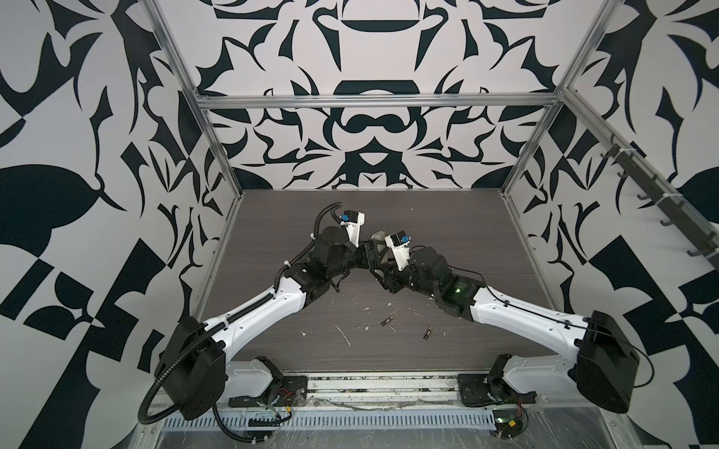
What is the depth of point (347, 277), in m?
0.709
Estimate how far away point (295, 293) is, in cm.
54.6
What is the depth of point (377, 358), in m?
0.812
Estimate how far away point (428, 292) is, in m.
0.640
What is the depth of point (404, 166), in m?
1.189
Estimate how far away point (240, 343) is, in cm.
46.2
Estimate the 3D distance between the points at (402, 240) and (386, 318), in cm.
31.9
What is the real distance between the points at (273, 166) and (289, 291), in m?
0.759
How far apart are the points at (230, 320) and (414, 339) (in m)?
0.572
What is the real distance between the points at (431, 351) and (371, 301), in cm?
22.7
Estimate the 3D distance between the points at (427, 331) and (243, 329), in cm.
57.8
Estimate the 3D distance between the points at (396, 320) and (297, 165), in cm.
71.7
